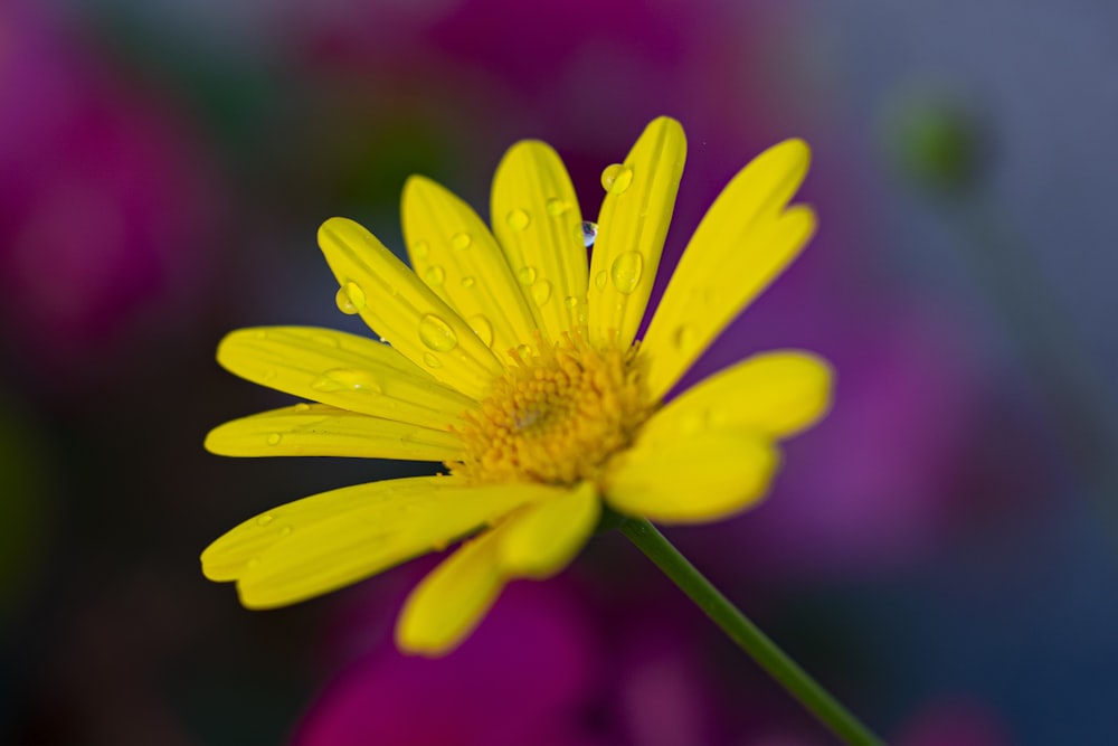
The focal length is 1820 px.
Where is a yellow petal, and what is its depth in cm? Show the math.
Pixel: (353, 534)
Endpoints: (202, 570), (555, 490)
Apparent size = √((555 - 202)² + (570 - 490)²) = 362 px
True size ≈ 2.5 cm
Depth = focal length · true size / apparent size = 1820 · 2.5 / 362 = 12.6 cm
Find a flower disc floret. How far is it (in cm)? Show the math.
Pixel: (555, 415)
Endpoints: (452, 469), (640, 373)
Apparent size = √((640 - 452)² + (469 - 373)²) = 211 px
True size ≈ 1.7 cm
Depth = focal length · true size / apparent size = 1820 · 1.7 / 211 = 14.7 cm
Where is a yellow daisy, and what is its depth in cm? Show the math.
Pixel: (523, 381)
Endpoints: (206, 551), (814, 225)
Apparent size = √((814 - 206)² + (551 - 225)²) = 690 px
True size ≈ 5.3 cm
Depth = focal length · true size / apparent size = 1820 · 5.3 / 690 = 14.0 cm
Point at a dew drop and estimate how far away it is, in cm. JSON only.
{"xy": [347, 381], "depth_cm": 14.5}
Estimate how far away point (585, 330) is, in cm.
15.0
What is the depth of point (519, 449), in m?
0.141
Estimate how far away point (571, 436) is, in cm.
13.8
